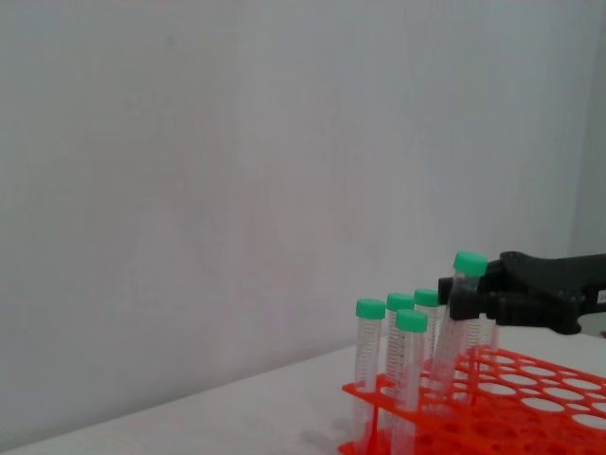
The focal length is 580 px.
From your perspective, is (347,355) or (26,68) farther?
(347,355)

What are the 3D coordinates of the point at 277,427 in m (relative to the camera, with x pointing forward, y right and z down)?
(0.466, -0.015, 0.158)

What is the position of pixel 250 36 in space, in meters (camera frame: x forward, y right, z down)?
(0.549, -0.044, -0.183)

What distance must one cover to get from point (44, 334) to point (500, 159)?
744mm

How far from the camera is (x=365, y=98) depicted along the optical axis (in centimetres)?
67.8

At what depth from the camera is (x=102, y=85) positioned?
453 millimetres

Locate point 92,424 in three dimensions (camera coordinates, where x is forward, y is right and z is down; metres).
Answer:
(0.464, -0.163, 0.155)

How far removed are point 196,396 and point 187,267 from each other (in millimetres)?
115

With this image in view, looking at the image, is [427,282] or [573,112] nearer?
[427,282]

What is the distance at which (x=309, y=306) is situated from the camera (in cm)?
64.4

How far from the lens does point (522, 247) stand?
1031mm

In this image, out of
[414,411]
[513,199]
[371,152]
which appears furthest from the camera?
[513,199]

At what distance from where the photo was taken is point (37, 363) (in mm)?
437

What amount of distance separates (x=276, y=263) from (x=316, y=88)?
0.19 meters

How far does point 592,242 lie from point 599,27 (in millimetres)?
426

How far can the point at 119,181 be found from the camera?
0.47 metres

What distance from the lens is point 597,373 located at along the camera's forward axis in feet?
2.14

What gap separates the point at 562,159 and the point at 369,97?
0.61m

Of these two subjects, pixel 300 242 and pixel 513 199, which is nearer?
pixel 300 242

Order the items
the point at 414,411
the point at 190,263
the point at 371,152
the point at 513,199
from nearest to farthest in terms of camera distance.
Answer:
the point at 414,411, the point at 190,263, the point at 371,152, the point at 513,199

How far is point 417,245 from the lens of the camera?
0.79 meters

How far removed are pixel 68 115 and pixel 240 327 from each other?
25.6 cm

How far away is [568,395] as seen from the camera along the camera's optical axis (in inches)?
18.28
